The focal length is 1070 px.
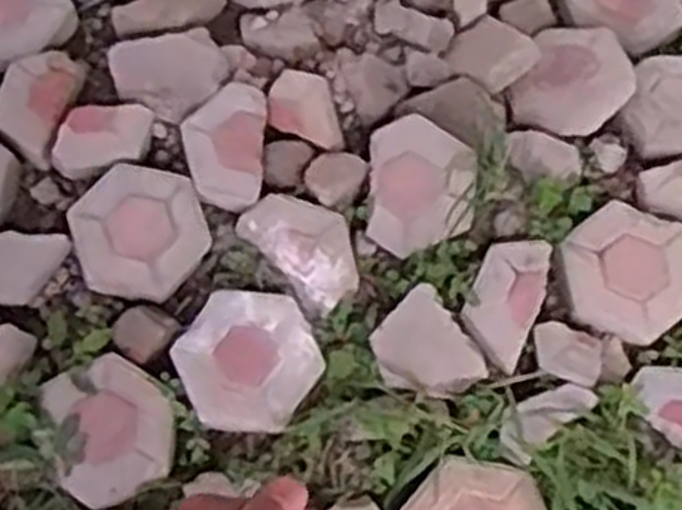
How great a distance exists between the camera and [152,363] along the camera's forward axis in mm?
1506

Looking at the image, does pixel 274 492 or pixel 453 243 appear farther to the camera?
pixel 453 243

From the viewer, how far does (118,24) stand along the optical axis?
5.618 ft

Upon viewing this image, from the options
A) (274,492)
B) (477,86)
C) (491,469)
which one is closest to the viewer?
(274,492)

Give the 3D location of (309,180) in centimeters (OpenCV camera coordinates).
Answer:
(-4.8, -11.3, 162.3)

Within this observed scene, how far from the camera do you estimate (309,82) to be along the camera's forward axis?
169.6 cm

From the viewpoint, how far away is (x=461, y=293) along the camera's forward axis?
1.560m

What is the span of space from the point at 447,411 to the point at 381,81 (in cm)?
53.9

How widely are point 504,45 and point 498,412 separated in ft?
1.938

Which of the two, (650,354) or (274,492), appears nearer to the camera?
(274,492)

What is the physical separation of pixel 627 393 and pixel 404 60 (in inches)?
24.16

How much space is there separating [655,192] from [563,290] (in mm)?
207

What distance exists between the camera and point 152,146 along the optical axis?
5.377 ft

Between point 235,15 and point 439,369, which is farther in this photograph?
point 235,15

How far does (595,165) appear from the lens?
5.462ft

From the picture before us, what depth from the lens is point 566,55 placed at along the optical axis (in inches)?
67.46

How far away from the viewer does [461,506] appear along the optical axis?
1.442 metres

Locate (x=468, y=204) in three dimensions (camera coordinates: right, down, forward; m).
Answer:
(0.188, -0.075, 1.596)

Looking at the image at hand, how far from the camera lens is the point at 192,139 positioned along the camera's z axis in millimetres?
1642

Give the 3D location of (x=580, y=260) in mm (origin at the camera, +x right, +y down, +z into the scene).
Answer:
(351, 9, 1600)

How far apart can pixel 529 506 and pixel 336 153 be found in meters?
0.587

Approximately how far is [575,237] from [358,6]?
514 mm

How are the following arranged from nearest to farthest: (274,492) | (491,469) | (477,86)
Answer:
(274,492)
(491,469)
(477,86)
